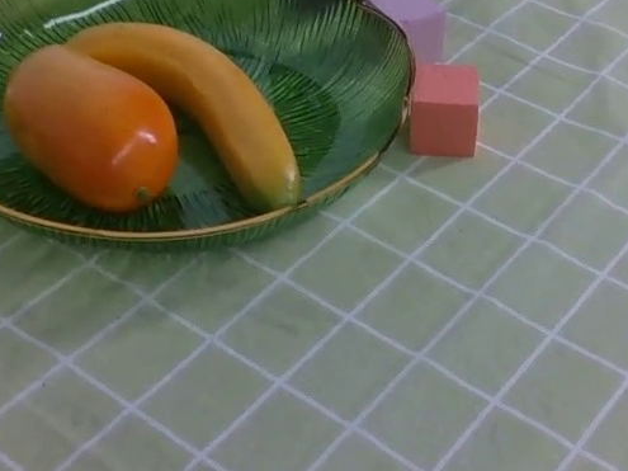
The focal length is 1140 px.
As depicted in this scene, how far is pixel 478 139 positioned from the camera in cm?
60.7

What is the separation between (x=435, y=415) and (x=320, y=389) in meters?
0.05

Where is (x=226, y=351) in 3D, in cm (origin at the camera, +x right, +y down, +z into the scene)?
(-3.9, 5.1, 51.0)

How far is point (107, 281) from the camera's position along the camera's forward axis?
0.54 m

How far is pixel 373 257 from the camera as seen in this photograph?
54.8 cm

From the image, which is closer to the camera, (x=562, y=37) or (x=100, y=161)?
(x=100, y=161)

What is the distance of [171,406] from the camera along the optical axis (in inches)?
19.24

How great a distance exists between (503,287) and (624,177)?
104 millimetres

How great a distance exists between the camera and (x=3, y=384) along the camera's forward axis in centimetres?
49.8

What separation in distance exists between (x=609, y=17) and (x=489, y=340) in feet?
0.90

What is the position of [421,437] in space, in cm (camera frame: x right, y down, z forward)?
(4.5, 8.4, 47.6)

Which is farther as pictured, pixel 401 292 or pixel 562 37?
pixel 562 37

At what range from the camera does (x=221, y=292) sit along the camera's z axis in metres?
0.53

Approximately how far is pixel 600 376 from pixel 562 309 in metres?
0.04

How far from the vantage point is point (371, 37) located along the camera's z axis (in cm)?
62.5

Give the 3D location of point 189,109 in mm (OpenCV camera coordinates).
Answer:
(-63, -64, 583)

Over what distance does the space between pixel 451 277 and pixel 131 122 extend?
0.17 m

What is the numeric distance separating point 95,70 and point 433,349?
213mm

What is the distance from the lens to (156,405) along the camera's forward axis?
1.604ft

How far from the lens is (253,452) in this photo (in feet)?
1.54
